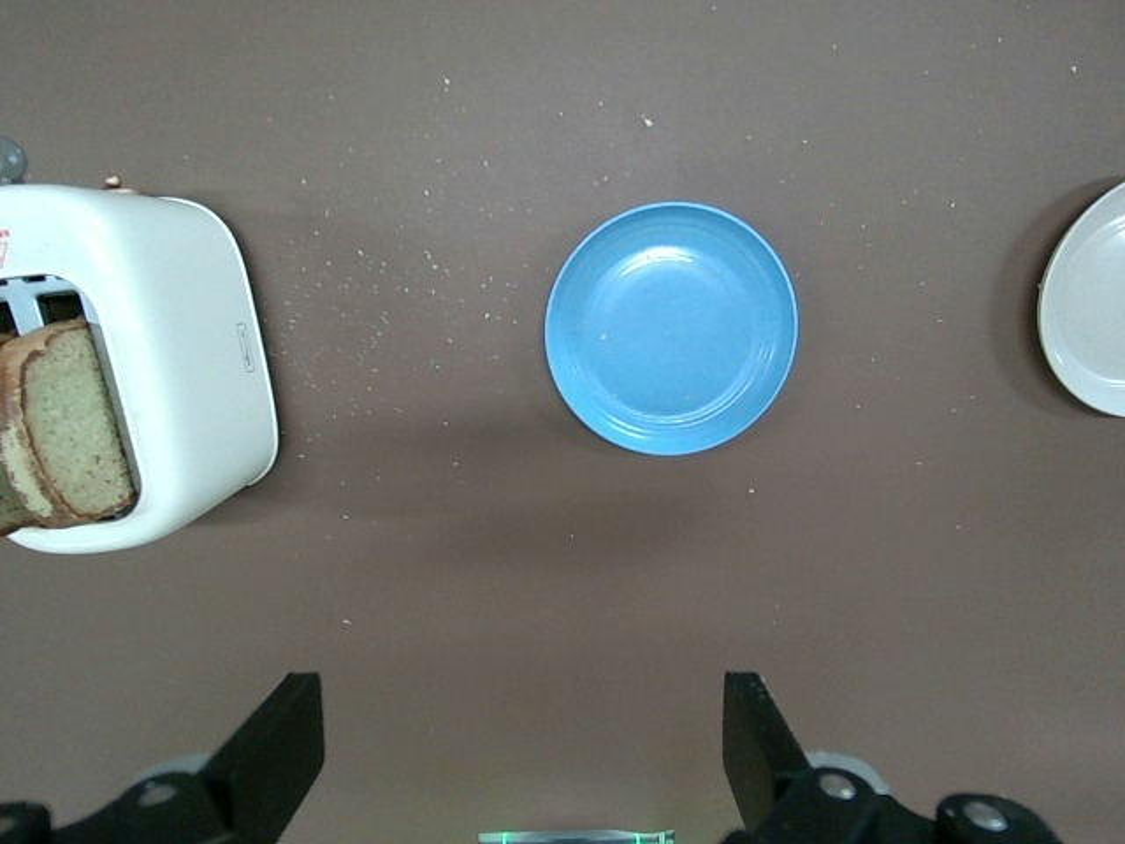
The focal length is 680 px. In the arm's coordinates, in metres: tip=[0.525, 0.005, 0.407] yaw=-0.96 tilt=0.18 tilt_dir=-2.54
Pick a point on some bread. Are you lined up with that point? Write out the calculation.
Bread: pixel (71, 440)
Where the gripper would land: (555, 380)
Error right in the picture ~ -0.260 m
Error up in the picture ~ 0.006 m, ignoring height (the point only appears below the landing spot because of the viewpoint)
Picture right, in the arm's axes = (cos(yaw), sin(yaw)) = (cos(-0.96), sin(-0.96)) = (0.574, -0.819)
Picture up, in the arm's axes = (-sin(yaw), cos(yaw)) = (0.819, 0.574)
Move = error right * picture right + error up * picture up = -0.260 * (0.574, -0.819) + 0.006 * (0.819, 0.574) = (-0.144, 0.216) m
New position = tip + move = (0.525, 0.005) + (-0.144, 0.216) = (0.381, 0.221) m
Distance to move = sqrt((-0.144)**2 + 0.216**2) = 0.260 m
Lined up (within 0.02 m)? 0.260 >= 0.02, so no
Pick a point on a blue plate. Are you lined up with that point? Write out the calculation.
Blue plate: pixel (670, 327)
Where the gripper would land: (555, 380)
Error right in the picture ~ 0.093 m
Error up in the picture ~ 0.037 m
Picture right, in the arm's axes = (cos(yaw), sin(yaw)) = (cos(-0.96), sin(-0.96)) = (0.574, -0.819)
Picture up, in the arm's axes = (-sin(yaw), cos(yaw)) = (0.819, 0.574)
Move = error right * picture right + error up * picture up = 0.093 * (0.574, -0.819) + 0.037 * (0.819, 0.574) = (0.084, -0.055) m
New position = tip + move = (0.525, 0.005) + (0.084, -0.055) = (0.609, -0.050) m
Distance to move = sqrt(0.084**2 + (-0.055)**2) = 0.100 m
Lined up (within 0.02 m)? 0.100 >= 0.02, so no
